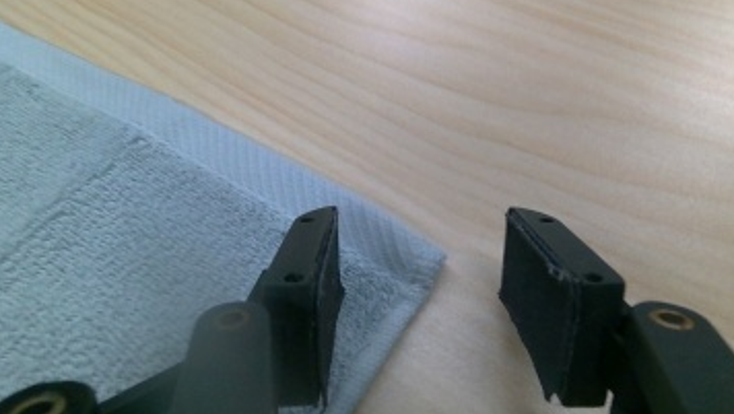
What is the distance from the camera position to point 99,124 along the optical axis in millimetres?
159

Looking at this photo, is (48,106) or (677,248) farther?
(48,106)

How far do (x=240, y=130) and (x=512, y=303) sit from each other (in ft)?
0.337

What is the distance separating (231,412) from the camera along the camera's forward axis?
1.94 inches

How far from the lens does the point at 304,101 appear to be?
15.5cm

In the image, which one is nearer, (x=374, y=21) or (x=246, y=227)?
(x=246, y=227)

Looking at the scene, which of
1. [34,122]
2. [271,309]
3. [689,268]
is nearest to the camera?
[271,309]

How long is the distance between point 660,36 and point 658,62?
0.013 metres

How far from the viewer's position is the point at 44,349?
0.120 m

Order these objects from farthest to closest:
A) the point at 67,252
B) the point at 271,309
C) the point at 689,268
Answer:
the point at 67,252 > the point at 689,268 > the point at 271,309

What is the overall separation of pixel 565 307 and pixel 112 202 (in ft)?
0.438

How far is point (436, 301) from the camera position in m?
0.116

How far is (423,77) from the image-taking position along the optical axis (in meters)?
0.155

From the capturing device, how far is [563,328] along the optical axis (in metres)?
0.071

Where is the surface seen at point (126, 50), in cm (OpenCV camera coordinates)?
(-9.4, -6.2, 17.9)

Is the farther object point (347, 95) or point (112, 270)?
point (347, 95)

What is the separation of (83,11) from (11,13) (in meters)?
0.033

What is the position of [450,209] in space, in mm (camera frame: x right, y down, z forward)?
(24, 1, 129)

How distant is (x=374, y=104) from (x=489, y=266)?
68mm

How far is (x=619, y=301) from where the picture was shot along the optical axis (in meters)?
0.068

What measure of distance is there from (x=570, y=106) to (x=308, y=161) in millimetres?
86

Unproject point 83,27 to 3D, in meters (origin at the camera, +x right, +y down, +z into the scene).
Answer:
(-0.117, -0.074, 0.189)

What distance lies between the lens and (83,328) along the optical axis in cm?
12.2
